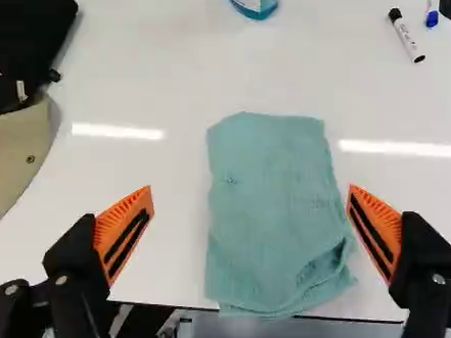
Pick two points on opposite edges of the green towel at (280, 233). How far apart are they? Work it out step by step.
Real size ~ 23.2 cm
Edges: (280, 115), (280, 317)
Apparent size = 317 - 115 = 202 px
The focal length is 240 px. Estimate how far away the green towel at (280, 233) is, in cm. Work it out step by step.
Distance = focal length * real size / apparent size = 240 * 23.2 / 202 = 27.6 cm
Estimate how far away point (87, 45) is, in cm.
45.2
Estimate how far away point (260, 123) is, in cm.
33.6
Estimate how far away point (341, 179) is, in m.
0.326
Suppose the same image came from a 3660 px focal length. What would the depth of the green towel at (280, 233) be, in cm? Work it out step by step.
Distance = focal length * real size / apparent size = 3660 * 23.2 / 202 = 420.4 cm
